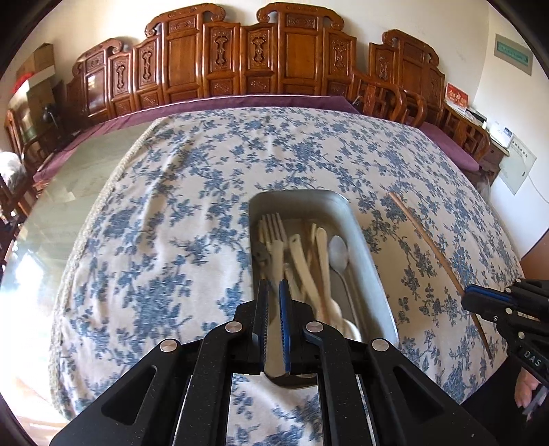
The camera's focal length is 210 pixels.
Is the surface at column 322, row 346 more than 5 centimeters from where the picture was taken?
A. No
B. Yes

B. Yes

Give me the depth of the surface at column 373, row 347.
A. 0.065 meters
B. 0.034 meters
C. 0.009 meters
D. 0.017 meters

A. 0.065 meters

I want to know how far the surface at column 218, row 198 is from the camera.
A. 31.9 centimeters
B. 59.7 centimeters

A. 31.9 centimeters

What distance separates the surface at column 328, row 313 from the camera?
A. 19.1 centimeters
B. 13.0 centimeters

A. 19.1 centimeters

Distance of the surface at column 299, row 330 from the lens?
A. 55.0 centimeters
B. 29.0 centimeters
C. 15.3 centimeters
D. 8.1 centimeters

D. 8.1 centimeters

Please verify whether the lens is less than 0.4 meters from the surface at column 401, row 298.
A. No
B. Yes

B. Yes

